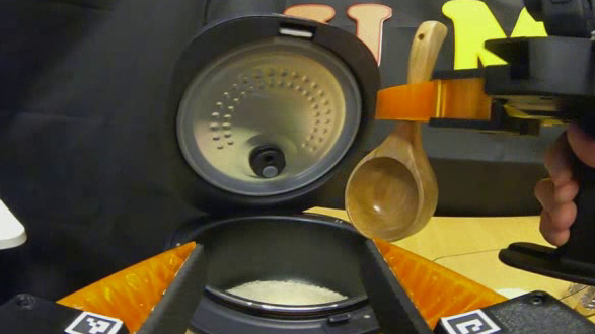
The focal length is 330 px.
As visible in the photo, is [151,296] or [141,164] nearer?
[151,296]

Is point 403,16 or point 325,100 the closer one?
point 325,100

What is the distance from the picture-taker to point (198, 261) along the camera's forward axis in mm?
138

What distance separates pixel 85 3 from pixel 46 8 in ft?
0.37

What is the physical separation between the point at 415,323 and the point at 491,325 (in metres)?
0.02

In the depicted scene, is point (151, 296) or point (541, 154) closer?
point (151, 296)

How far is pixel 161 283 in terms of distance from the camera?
11.2 cm

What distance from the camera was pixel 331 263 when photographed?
1.210ft

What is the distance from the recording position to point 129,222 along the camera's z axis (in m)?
0.85

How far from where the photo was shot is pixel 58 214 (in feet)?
2.30

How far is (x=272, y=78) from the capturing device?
0.918ft

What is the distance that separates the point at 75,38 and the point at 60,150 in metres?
0.33

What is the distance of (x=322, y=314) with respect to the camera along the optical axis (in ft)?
0.64

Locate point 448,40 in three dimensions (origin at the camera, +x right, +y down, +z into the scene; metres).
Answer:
(0.359, -0.319, 0.636)

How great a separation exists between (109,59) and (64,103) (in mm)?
183

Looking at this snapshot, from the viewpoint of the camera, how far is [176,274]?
120 mm

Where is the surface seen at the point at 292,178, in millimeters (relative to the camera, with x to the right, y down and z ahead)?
(-6, 15, 360)

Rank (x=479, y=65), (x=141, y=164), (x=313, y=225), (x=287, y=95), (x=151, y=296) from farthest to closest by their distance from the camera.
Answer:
(x=141, y=164), (x=479, y=65), (x=313, y=225), (x=287, y=95), (x=151, y=296)

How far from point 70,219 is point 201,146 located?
71.8cm

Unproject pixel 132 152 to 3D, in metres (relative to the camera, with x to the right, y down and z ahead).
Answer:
(-0.460, -0.031, 0.815)

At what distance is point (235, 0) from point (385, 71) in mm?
512

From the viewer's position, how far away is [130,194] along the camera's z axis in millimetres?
837

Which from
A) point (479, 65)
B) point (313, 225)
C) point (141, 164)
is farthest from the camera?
point (141, 164)
